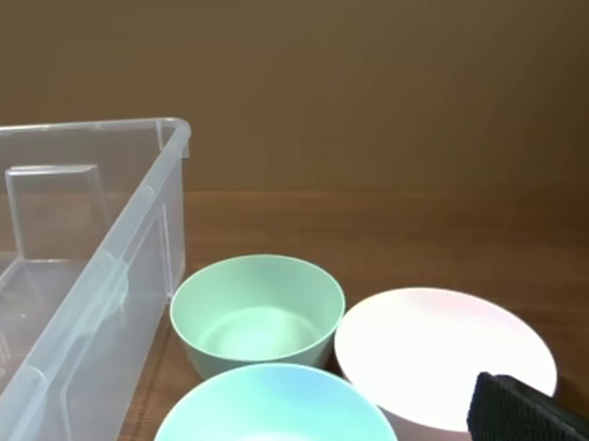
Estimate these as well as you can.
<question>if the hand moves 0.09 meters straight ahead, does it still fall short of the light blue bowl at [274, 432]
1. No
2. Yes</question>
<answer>2</answer>
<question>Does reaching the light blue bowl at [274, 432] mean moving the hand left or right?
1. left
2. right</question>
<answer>2</answer>
